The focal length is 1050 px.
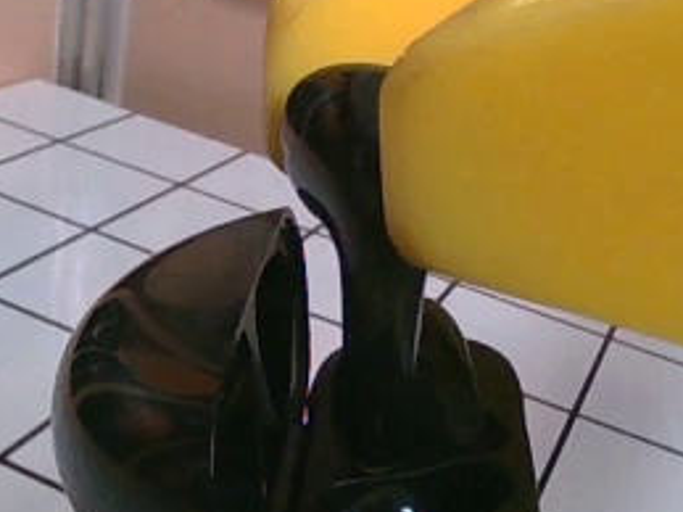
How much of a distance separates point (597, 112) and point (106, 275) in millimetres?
537

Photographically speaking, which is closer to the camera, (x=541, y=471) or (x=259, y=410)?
(x=259, y=410)

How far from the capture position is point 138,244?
0.618m

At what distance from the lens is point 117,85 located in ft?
2.921

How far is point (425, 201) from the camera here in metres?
0.071

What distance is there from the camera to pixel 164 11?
0.861m

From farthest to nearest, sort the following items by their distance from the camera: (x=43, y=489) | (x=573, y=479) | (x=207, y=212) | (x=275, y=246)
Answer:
(x=207, y=212)
(x=573, y=479)
(x=43, y=489)
(x=275, y=246)

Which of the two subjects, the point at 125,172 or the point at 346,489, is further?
the point at 125,172

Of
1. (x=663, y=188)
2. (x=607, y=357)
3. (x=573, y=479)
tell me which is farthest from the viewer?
(x=607, y=357)

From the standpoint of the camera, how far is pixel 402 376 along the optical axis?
0.081 metres

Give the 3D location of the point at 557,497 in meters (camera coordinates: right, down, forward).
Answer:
(0.099, 0.110, 0.471)

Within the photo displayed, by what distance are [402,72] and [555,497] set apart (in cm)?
43.0

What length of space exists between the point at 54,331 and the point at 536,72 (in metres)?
0.485

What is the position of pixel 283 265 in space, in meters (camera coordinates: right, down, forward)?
(-0.005, 0.001, 0.095)

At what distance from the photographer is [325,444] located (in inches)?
3.26

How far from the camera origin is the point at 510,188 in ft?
0.226

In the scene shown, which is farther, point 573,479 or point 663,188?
point 573,479

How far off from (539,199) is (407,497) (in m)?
0.026

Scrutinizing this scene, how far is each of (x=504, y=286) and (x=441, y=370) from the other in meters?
0.014

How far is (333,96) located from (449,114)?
0.040 ft

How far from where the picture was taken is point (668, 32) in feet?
0.206

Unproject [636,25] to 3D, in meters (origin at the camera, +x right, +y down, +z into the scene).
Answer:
(0.018, -0.014, 0.063)

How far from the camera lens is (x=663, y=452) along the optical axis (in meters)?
0.519
